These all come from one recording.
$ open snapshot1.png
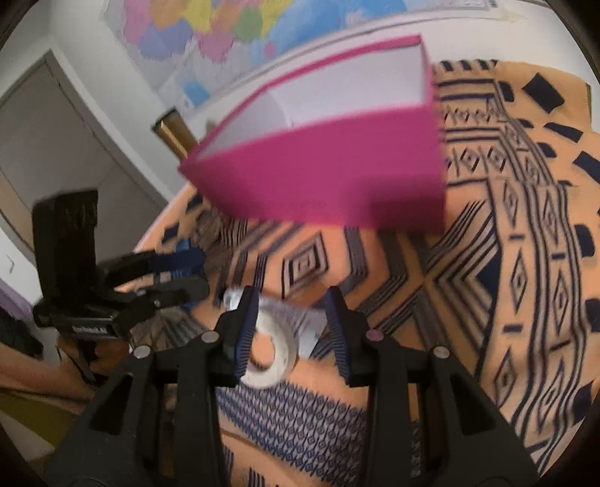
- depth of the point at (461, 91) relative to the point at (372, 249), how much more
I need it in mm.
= 32
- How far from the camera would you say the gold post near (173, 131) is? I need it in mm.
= 467
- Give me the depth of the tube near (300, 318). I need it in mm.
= 160
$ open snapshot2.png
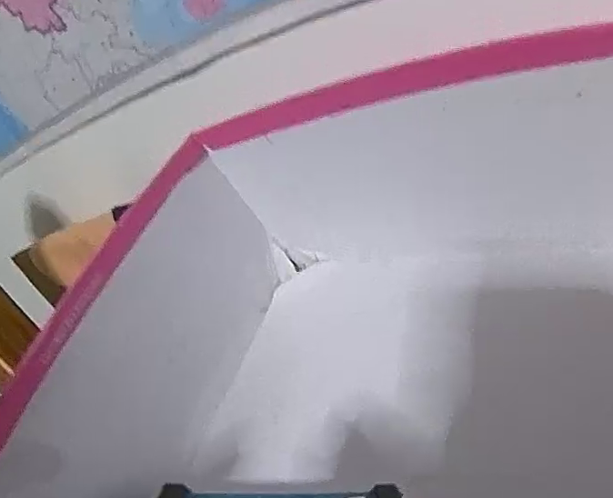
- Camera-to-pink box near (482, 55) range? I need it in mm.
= 198
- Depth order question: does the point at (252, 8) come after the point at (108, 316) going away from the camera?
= yes
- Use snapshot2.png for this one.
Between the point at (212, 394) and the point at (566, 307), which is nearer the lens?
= point at (566, 307)
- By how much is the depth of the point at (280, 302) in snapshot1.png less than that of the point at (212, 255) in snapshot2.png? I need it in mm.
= 118
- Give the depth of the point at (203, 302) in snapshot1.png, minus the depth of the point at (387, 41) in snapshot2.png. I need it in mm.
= -37
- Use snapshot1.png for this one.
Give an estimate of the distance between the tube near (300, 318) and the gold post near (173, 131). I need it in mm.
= 527
